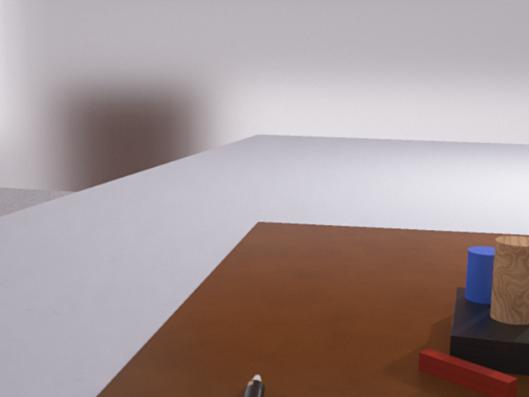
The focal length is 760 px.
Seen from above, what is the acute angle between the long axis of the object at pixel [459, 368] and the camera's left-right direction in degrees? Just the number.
47
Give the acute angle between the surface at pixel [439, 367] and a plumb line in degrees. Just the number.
0
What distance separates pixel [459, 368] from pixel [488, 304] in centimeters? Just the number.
10.6
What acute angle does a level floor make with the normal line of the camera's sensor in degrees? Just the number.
10
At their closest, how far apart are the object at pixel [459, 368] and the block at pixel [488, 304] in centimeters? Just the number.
1.0
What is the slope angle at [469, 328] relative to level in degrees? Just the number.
0
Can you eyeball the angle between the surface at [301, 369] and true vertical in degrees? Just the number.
90
